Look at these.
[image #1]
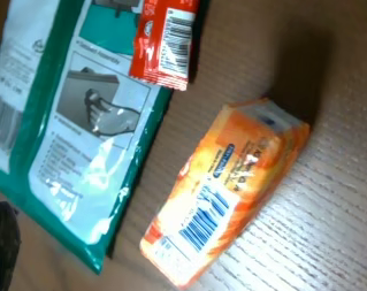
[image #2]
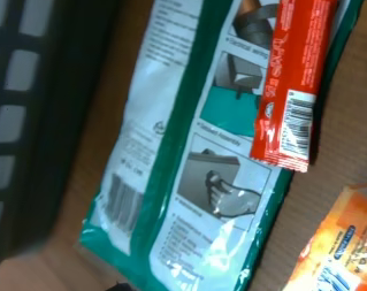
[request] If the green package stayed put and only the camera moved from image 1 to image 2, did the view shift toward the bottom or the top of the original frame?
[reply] the top
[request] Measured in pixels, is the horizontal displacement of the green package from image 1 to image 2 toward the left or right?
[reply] right
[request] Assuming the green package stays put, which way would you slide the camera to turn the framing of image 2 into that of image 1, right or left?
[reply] right
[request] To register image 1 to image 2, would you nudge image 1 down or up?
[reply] down
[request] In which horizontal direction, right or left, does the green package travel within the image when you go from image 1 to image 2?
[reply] right
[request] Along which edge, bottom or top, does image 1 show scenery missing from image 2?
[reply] bottom
